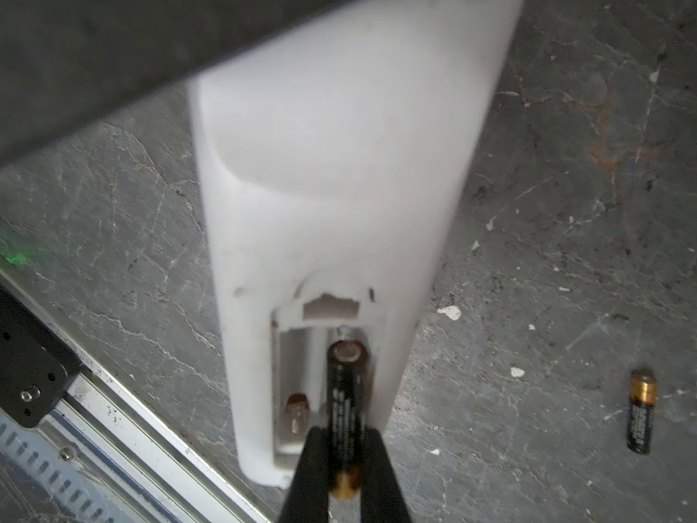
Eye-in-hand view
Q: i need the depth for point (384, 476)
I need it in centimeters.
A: roughly 7.3 cm
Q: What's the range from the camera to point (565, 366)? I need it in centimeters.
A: roughly 19.1 cm
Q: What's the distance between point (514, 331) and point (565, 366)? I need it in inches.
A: roughly 1.4 in
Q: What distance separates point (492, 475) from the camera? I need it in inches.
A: roughly 8.4 in
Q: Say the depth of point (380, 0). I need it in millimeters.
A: roughly 44 mm
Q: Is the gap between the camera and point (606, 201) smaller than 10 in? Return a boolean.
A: true
